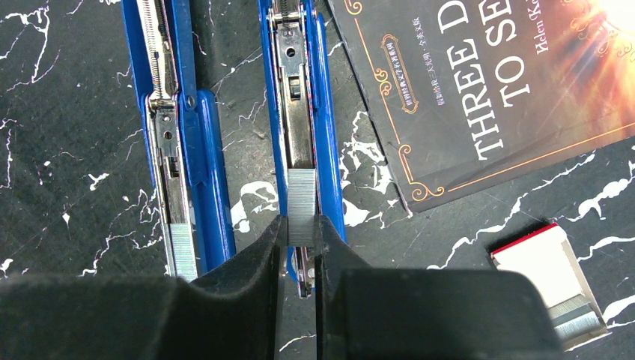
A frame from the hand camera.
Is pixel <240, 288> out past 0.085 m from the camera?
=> no
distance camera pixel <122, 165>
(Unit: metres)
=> Estimated at 0.189 m.
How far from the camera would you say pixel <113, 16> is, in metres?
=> Maybe 0.169 m.
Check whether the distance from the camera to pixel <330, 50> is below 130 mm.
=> no
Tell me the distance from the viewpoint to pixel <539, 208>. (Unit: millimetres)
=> 181 mm.
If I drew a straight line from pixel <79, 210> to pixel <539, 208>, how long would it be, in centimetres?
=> Straight line: 27.2 cm.
